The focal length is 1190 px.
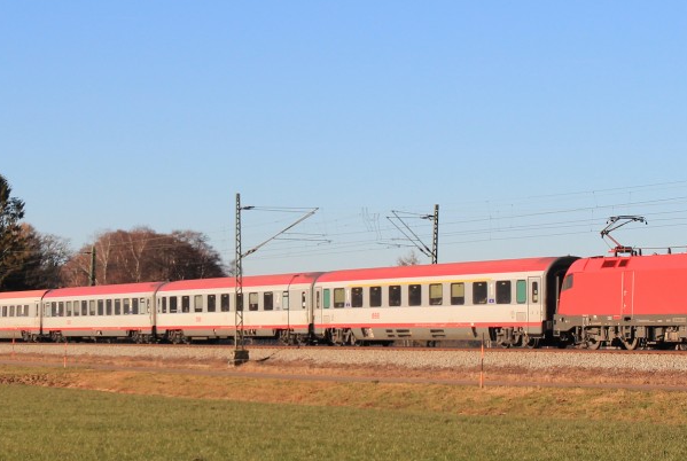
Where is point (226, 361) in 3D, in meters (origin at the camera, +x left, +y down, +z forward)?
(5.71, 6.41, 58.00)

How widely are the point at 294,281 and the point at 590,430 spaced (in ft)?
117

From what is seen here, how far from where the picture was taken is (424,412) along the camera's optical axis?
34.3 metres

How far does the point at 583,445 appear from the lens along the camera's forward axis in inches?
898

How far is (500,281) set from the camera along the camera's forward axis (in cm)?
5025

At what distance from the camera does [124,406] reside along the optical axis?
3513 cm

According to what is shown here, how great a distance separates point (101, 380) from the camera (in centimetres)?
5373

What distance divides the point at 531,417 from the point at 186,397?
1572 centimetres

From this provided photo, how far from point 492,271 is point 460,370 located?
6.56 m

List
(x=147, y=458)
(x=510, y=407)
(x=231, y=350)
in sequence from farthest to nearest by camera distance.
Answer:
(x=231, y=350) > (x=510, y=407) > (x=147, y=458)

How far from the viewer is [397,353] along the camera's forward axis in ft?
163

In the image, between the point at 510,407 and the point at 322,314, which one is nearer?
the point at 510,407

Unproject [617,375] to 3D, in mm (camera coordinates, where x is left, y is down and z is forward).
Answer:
(-9122, 4833, 40034)

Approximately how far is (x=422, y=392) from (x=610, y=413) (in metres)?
8.30

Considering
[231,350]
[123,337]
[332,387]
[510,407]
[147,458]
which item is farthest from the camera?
[123,337]

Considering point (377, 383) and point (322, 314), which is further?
point (322, 314)

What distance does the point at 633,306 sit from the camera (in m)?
45.6

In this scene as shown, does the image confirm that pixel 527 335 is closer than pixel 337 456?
No

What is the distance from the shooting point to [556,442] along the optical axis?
77.0ft

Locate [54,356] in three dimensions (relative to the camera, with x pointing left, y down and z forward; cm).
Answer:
(1758, 765, 7203)

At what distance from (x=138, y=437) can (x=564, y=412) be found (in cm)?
1402

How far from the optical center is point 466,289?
51.6m

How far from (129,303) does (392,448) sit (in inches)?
2105
